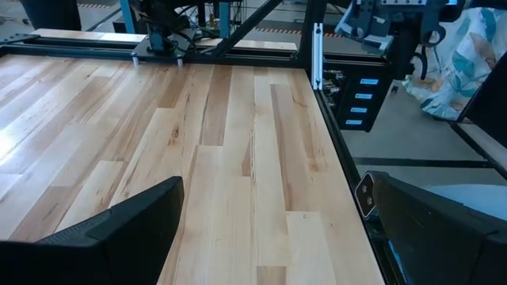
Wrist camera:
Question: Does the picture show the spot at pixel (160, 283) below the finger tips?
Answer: yes

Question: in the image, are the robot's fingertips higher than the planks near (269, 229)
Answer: yes

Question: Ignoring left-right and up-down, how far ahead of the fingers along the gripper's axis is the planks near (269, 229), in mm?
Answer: 157 mm

